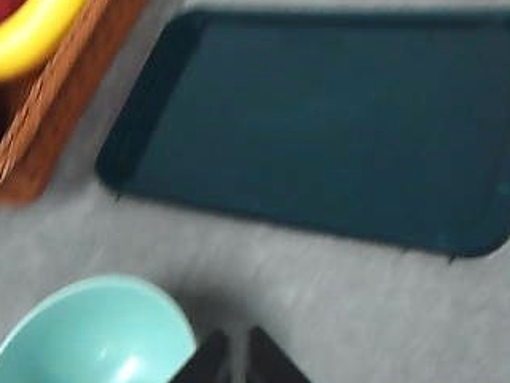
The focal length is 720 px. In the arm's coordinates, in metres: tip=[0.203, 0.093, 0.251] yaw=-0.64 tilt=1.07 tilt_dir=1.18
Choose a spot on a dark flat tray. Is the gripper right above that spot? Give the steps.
Dark flat tray: at (333, 123)
Going straight down, the gripper lands: below the image
Gap right in the image ≈ -0.031 m
Gap up in the image ≈ 0.236 m
Image right, in the arm's axes = (cos(yaw), sin(yaw)) = (cos(-0.64), sin(-0.64)) = (0.802, -0.597)
Image up, in the arm's axes = (-sin(yaw), cos(yaw)) = (0.597, 0.802)
Move = gap right · image right + gap up · image up = -0.031 · (0.802, -0.597) + 0.236 · (0.597, 0.802) = (0.116, 0.208) m
Target = tip + move = (0.203, 0.093) + (0.116, 0.208) = (0.319, 0.301) m
Length of the move = √(0.116² + 0.208²) = 0.238 m
Lined up (within 0.02 m)? 0.238 ≥ 0.02, so no
